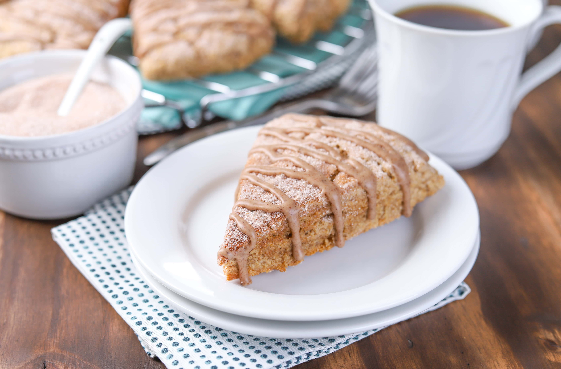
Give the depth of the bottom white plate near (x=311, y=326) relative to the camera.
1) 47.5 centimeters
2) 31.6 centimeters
2
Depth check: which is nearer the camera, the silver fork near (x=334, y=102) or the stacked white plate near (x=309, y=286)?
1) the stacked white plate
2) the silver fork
1
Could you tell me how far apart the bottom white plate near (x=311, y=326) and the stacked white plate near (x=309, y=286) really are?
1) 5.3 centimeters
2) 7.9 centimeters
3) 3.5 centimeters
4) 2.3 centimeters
3
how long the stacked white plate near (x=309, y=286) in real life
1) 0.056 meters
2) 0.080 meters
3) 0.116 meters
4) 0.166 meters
4
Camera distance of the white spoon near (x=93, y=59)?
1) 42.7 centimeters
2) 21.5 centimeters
1
